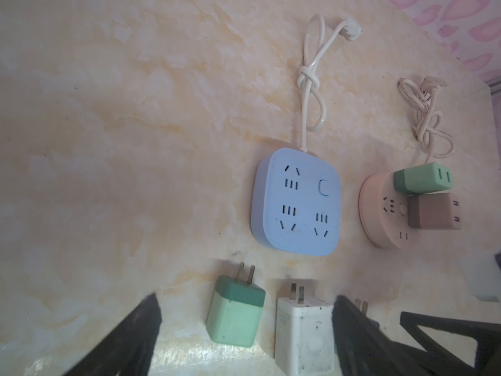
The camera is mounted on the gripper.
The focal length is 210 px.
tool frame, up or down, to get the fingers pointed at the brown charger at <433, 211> The gripper should go down.
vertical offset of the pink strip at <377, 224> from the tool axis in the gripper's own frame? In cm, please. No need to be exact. You'd move 7 cm down.
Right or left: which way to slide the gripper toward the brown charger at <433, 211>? The answer is right.
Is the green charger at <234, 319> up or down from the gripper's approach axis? Shift down.
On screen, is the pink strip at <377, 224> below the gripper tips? No.
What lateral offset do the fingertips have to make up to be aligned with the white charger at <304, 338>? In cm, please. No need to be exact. Roughly 6 cm to the right.
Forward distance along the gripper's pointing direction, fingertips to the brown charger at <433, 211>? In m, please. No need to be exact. 0.16 m ahead.
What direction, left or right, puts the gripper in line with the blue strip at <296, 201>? Right.
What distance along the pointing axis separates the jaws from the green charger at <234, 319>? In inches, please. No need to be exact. About 2 in, forward only.
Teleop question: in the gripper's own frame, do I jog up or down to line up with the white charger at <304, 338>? The gripper should go down.
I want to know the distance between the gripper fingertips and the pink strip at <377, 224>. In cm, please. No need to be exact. I'd put it at 24 cm.
